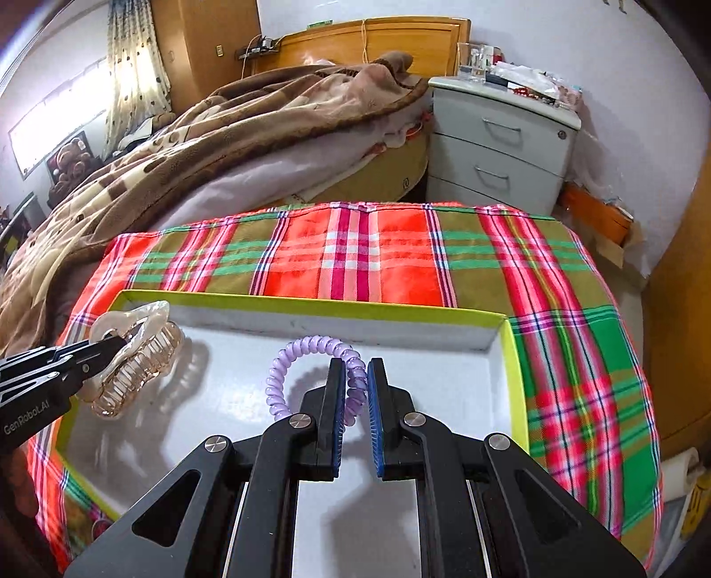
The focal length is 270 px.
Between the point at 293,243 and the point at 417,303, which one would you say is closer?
the point at 417,303

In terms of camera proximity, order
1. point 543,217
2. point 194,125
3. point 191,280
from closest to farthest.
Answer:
1. point 191,280
2. point 543,217
3. point 194,125

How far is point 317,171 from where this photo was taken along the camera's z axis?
1.588ft

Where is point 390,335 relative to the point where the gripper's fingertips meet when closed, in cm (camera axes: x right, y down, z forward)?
(1.9, -1.6, 1.8)

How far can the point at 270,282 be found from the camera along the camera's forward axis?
0.192 metres

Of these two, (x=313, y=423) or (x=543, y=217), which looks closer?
(x=313, y=423)

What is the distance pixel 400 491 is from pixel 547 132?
2.371 ft

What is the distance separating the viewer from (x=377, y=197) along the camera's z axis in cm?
66.5

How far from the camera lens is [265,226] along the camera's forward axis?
0.778 ft

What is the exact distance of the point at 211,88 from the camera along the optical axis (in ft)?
3.910

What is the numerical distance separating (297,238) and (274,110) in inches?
31.95

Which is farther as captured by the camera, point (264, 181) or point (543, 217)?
point (264, 181)

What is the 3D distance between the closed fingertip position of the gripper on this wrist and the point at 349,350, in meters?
0.012

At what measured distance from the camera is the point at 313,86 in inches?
28.37

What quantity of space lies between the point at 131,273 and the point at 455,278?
307 millimetres

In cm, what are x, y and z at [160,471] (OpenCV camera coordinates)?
(-11.6, 10.4, 10.9)

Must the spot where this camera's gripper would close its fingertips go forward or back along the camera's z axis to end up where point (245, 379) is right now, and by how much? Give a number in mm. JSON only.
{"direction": "forward", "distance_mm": 19}

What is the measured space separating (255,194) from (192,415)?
0.394 meters

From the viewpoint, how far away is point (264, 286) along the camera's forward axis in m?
0.190

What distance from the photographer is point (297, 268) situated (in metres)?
0.198

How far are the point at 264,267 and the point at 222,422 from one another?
11.7 cm

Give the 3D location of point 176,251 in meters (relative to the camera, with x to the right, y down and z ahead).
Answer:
(-0.181, -0.048, 0.235)

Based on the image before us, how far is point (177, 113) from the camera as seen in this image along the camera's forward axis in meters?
1.505

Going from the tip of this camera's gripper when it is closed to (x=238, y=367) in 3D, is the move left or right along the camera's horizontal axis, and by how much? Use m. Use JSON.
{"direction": "left", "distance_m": 0.071}

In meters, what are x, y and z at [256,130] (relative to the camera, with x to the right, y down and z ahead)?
(-0.188, -0.326, 0.436)

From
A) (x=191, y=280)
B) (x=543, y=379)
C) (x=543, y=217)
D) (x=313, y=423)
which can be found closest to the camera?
(x=313, y=423)

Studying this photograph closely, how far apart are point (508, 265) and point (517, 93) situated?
647 millimetres
